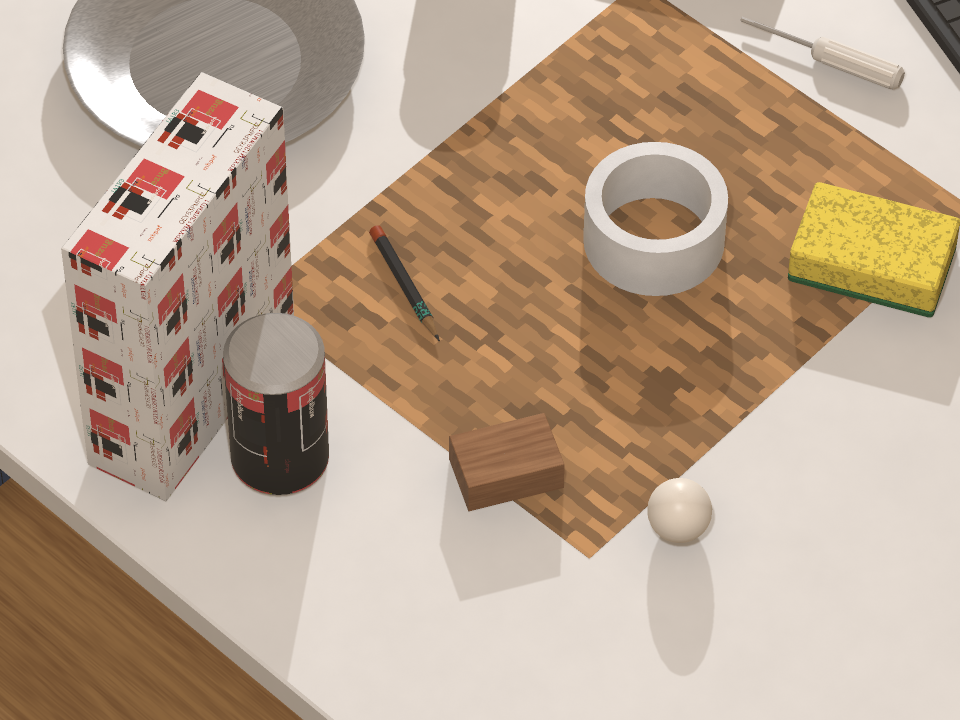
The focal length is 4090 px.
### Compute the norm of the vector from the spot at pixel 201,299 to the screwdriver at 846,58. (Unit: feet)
2 ft.

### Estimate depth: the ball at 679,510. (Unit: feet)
9 ft.

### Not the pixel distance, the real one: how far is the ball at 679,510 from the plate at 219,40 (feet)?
2 ft.

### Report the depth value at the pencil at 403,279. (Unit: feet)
9 ft.

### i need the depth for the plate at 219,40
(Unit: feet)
10 ft.

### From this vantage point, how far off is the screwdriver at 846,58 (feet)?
10 ft.

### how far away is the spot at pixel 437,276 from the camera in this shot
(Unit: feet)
9 ft.

